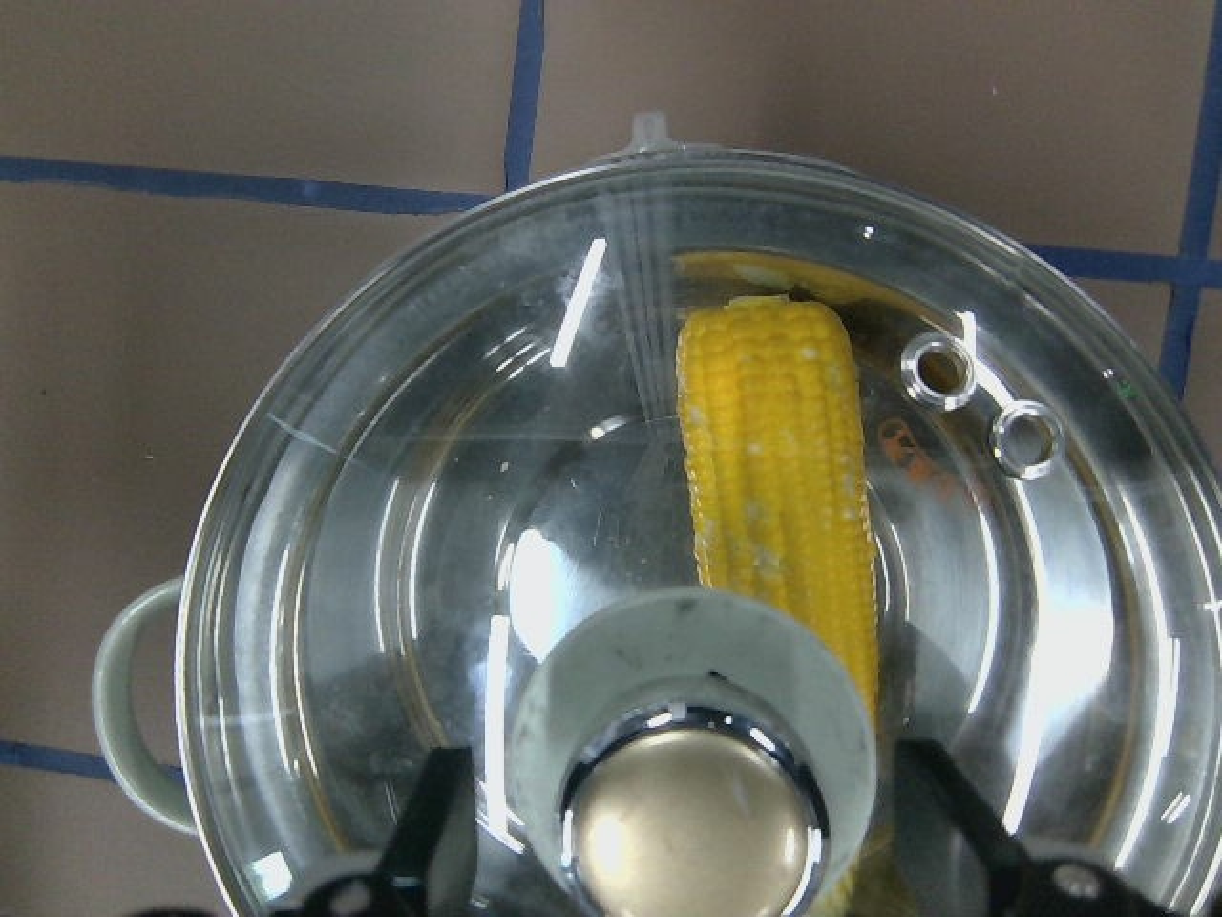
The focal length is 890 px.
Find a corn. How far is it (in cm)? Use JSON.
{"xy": [770, 415], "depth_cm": 23.1}
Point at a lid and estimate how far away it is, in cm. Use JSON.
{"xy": [451, 482], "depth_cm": 27.8}
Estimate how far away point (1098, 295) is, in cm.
31.3
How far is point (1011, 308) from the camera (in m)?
0.193
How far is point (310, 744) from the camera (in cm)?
23.0
